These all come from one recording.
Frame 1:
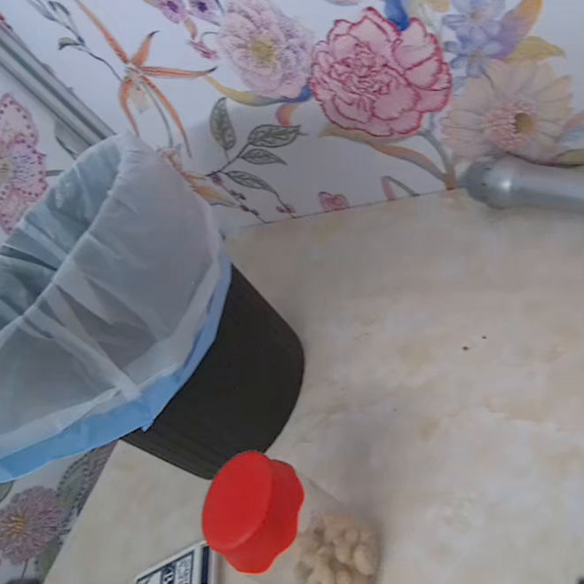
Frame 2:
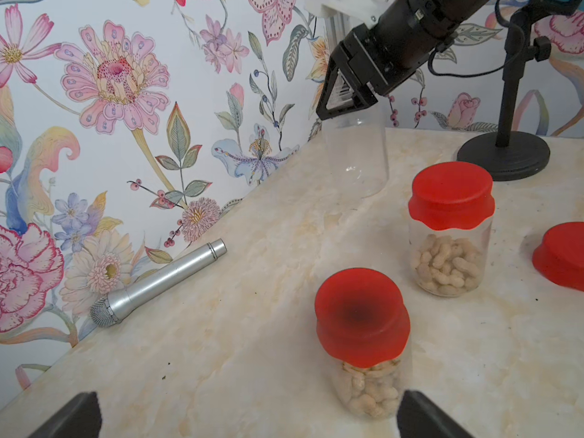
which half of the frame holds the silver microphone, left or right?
left

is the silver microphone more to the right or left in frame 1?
right

